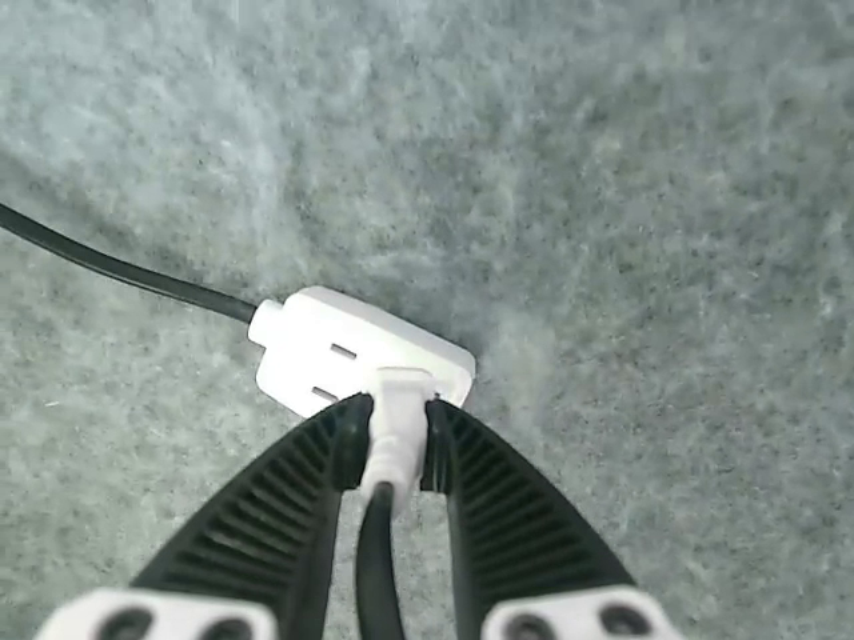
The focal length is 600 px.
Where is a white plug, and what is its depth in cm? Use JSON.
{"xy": [399, 398], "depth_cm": 12.4}
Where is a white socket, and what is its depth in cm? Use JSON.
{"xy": [350, 360], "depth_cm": 15.6}
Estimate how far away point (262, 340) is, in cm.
16.3
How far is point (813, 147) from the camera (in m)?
0.143
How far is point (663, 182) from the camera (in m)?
0.148
